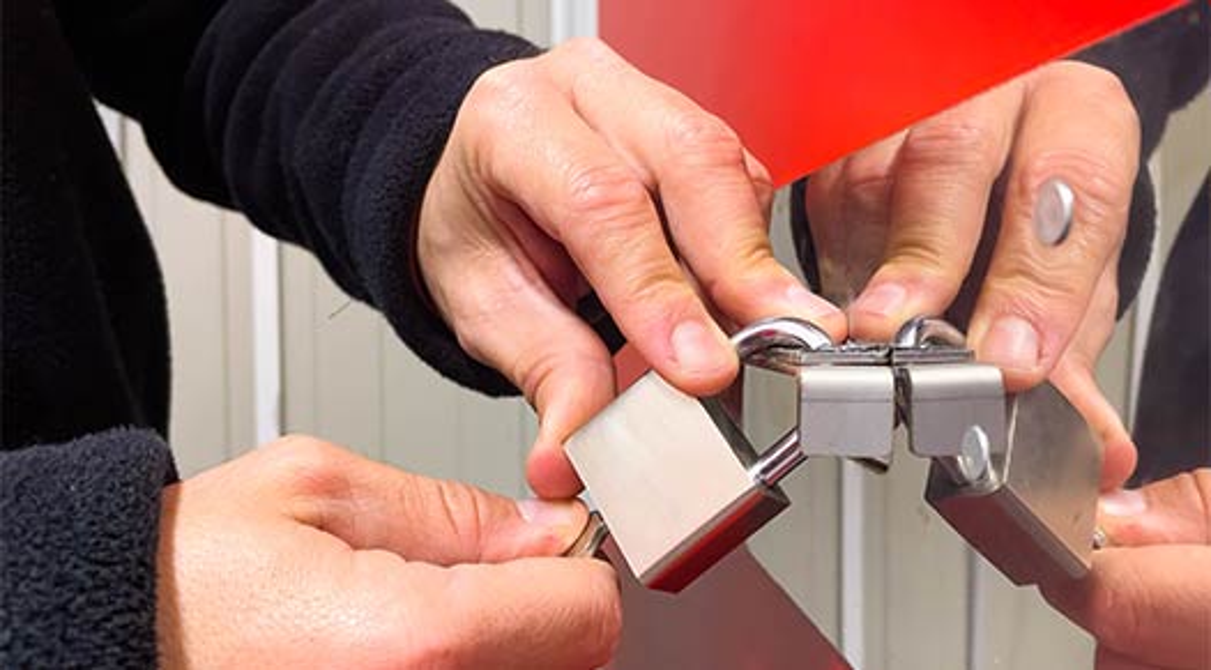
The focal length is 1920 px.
**Give me the depth of the padlock shackle at (779, 337). Give it in cm. Round it.**
44 centimetres

